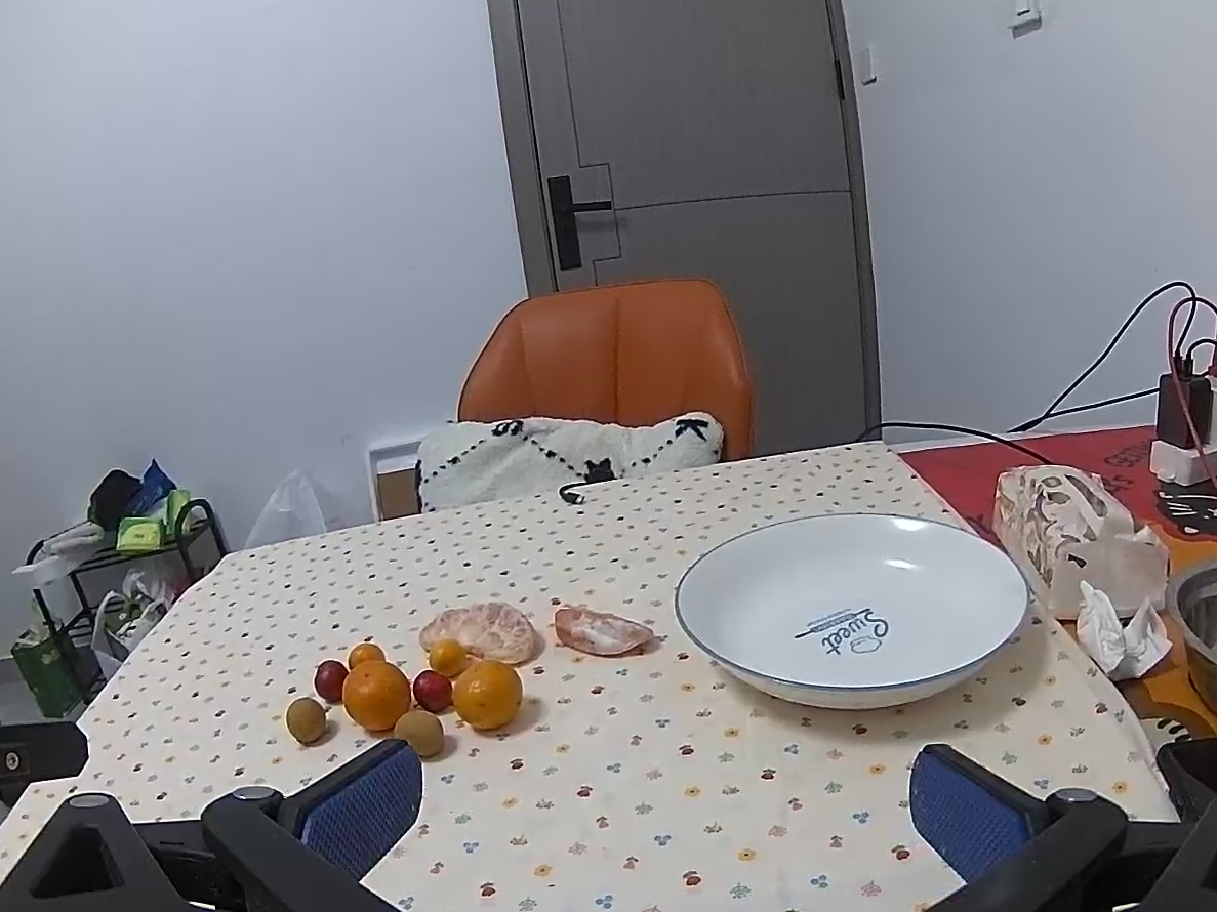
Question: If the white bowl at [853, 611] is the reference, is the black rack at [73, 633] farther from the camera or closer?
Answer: farther

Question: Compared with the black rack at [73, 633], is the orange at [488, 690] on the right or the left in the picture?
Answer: right

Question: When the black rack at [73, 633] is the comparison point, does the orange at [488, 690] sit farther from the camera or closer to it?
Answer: closer

